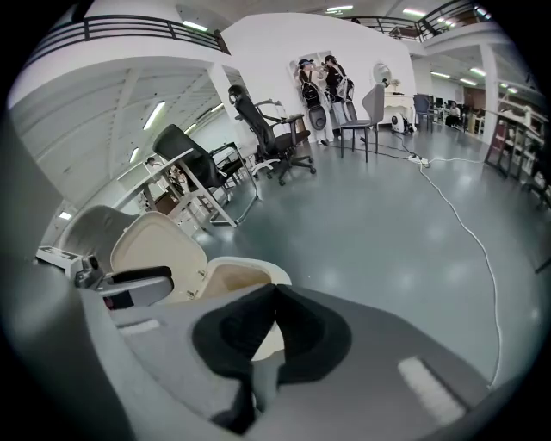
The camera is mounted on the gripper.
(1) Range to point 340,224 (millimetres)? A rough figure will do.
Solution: 814 millimeters
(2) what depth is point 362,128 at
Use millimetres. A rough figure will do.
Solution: 1053 millimeters
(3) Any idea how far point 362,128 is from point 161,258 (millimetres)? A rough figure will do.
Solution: 1785 millimeters
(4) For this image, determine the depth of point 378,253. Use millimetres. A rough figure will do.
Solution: 578 millimeters
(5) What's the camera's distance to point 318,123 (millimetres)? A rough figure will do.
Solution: 2071 millimeters
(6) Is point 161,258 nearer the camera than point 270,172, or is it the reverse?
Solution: point 161,258
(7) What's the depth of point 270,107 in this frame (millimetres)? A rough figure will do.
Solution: 1888 millimeters
